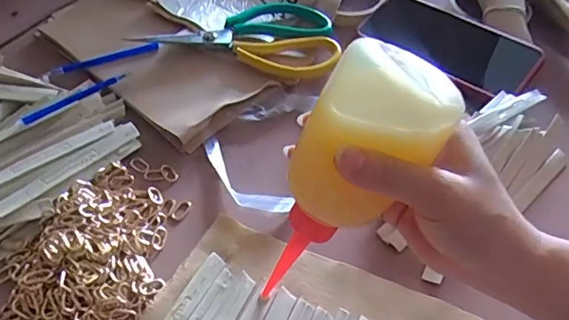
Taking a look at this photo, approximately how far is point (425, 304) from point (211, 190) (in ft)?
0.570

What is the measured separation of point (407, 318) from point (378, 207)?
10.1 cm

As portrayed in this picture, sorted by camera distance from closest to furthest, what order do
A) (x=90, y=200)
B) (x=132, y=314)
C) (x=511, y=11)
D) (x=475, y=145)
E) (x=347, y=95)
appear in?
(x=347, y=95) < (x=475, y=145) < (x=132, y=314) < (x=90, y=200) < (x=511, y=11)

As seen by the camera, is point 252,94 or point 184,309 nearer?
point 184,309

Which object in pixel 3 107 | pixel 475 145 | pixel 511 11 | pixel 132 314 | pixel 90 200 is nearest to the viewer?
pixel 475 145

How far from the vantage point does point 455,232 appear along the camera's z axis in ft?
0.850

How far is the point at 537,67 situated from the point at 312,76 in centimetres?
20.7

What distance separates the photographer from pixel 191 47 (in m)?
0.465

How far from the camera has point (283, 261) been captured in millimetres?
324

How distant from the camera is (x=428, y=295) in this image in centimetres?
34.1

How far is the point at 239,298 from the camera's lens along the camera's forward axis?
1.095ft

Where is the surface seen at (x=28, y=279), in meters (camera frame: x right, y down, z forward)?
(-0.161, 0.075, 0.321)

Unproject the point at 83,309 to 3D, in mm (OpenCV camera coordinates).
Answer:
(-125, 93, 317)

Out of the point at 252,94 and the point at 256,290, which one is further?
the point at 252,94

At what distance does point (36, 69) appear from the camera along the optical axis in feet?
1.570

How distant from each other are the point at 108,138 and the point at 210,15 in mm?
176

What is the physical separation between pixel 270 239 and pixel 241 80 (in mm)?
161

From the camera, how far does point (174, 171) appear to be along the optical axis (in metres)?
0.401

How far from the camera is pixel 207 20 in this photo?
0.496 metres

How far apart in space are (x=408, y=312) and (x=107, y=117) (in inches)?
10.75

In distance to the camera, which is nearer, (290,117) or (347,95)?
(347,95)

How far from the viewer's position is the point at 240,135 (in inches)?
16.78

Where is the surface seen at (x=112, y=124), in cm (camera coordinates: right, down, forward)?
(-13.7, -2.8, 40.7)
